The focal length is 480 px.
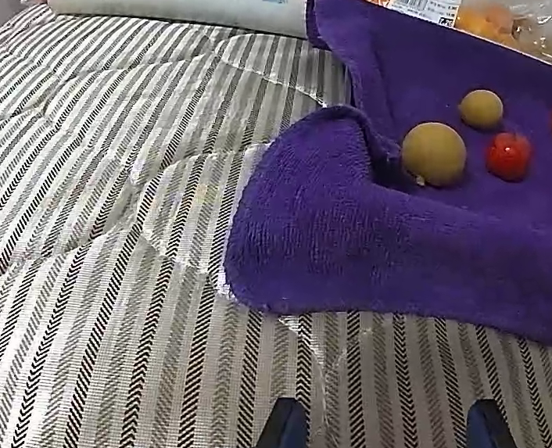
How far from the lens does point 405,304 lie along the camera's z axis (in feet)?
0.495

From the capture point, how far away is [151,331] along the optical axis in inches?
5.46

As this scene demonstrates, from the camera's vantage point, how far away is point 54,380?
0.122m

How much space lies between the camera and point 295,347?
0.463 feet

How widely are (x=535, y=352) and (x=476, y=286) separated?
0.035 meters

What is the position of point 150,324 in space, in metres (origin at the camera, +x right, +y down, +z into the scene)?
(-0.039, 0.029, 0.140)

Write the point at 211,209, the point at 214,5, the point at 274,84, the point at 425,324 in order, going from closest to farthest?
the point at 425,324 → the point at 211,209 → the point at 274,84 → the point at 214,5

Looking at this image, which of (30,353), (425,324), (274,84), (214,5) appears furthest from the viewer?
(214,5)

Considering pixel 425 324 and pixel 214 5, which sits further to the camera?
pixel 214 5

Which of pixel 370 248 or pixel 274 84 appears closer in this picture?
pixel 370 248

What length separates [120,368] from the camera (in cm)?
12.8

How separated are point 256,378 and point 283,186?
0.056 m

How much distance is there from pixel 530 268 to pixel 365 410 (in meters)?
0.070

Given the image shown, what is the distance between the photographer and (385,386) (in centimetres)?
13.3

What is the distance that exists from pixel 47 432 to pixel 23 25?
1.012 ft

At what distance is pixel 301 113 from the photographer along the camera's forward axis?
24.0 centimetres

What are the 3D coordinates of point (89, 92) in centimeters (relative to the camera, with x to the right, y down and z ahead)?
(-10.1, -7.0, 23.5)

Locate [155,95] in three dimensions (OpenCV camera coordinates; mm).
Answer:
(-64, -66, 238)

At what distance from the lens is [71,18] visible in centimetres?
31.4

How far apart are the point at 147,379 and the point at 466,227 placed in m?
0.103

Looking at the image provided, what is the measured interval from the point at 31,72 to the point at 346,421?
0.255 meters

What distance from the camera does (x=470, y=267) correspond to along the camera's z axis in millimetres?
141

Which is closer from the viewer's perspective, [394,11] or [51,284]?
[51,284]
